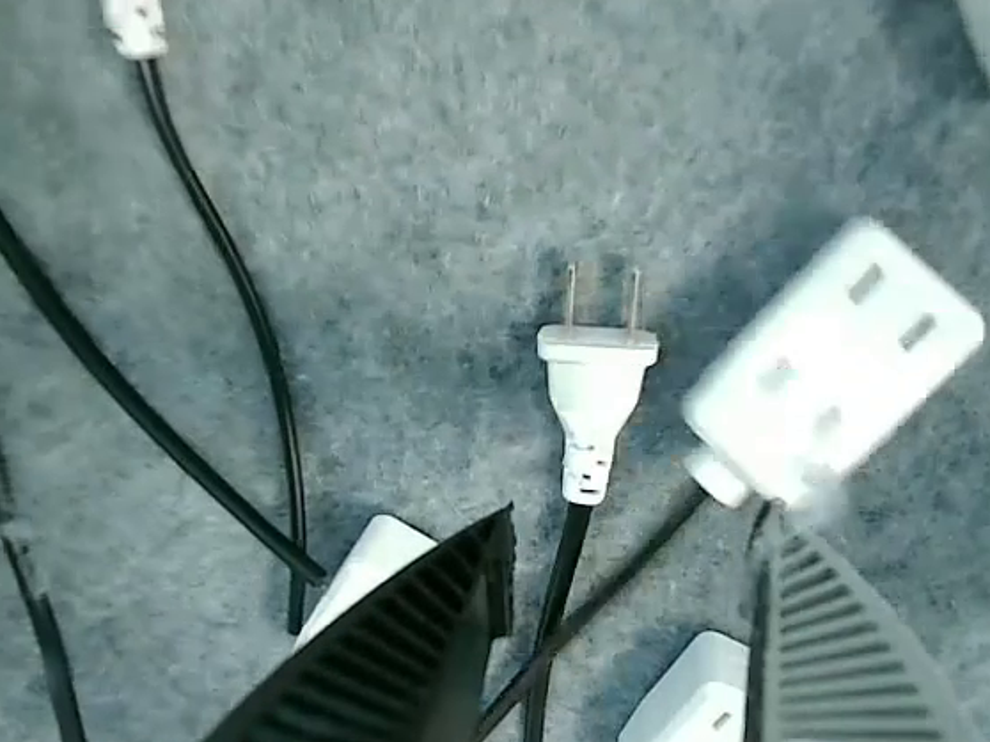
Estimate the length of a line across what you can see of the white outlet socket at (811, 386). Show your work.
Real size ~ 6.2 cm
Edges: (707, 491), (929, 269)
Size in the image = sqrt((929 - 707)**2 + (491 - 269)**2) = 314 px
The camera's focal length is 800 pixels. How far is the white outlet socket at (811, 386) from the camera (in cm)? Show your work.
Depth = focal length * real size / size in the image = 800 * 6.2 / 314 = 15.8 cm
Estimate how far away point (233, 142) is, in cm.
16.0
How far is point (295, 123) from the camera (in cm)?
15.8
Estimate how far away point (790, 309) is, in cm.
15.1
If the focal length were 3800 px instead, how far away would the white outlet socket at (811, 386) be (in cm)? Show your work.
Depth = focal length * real size / size in the image = 3800 * 6.2 / 314 = 75.0 cm
